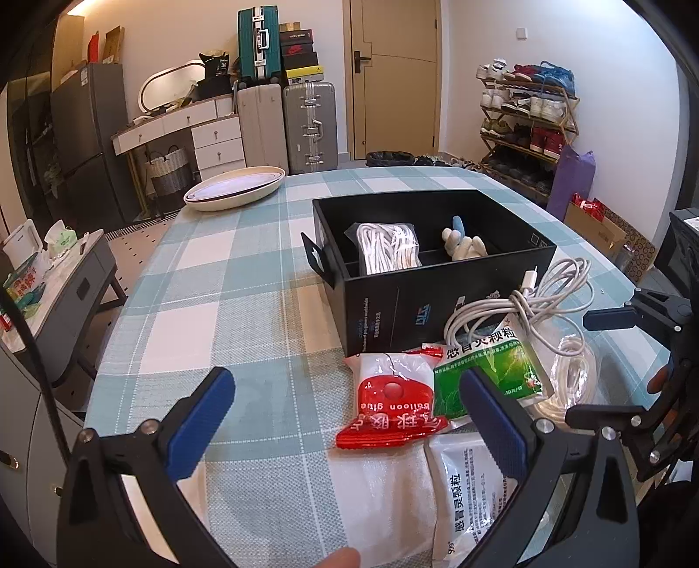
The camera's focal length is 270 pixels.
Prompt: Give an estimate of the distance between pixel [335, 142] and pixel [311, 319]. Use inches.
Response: Somewhere around 71.0 in.

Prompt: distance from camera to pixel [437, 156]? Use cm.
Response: Looks like 232.6 cm.

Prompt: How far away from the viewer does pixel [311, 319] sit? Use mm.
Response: Depth: 216 mm.

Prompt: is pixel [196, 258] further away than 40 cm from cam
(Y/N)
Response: N

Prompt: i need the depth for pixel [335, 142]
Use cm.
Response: Pixel [335, 142] sits about 167.5 cm away.

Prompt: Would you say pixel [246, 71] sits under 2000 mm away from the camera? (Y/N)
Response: Y

